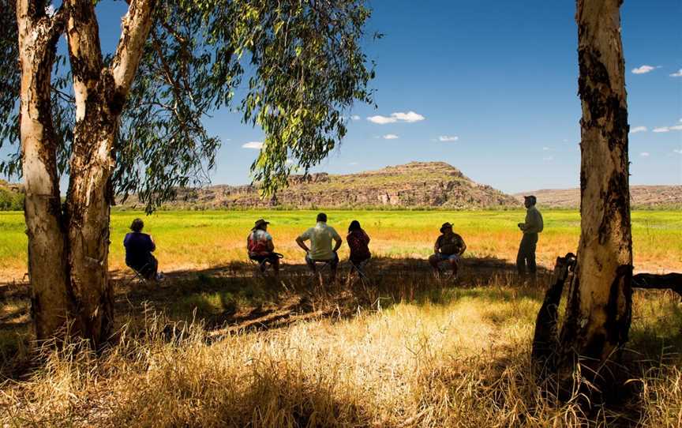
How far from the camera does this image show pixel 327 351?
177 inches

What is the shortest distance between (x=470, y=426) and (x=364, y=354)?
4.93 feet

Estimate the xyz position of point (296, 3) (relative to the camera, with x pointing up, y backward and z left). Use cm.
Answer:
(349, -686, 74)

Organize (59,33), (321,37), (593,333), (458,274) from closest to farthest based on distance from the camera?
(593,333) → (59,33) → (321,37) → (458,274)

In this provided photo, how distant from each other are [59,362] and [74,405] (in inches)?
23.2

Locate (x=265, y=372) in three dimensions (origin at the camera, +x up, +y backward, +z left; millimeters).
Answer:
(-1381, -3605, 658)

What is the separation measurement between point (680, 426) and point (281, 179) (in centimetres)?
521

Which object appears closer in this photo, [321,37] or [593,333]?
[593,333]

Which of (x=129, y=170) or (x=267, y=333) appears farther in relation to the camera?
(x=129, y=170)

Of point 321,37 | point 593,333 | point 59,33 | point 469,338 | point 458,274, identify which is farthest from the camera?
point 458,274

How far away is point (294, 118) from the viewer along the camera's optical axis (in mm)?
6070

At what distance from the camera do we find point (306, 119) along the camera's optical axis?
6.43 m

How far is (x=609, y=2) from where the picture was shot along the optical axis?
3189mm

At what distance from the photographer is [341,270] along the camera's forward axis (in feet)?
41.1

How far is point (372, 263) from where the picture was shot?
1392 centimetres

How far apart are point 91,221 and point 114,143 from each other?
956 millimetres

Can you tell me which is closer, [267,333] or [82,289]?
[82,289]

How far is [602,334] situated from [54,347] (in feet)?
16.6

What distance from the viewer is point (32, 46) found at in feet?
13.6

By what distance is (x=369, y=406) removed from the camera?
3.39m

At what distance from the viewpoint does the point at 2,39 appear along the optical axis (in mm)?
7398

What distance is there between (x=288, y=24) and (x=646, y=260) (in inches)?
631

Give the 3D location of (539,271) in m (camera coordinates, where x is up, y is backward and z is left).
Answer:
(-1.67, -12.08, -5.80)
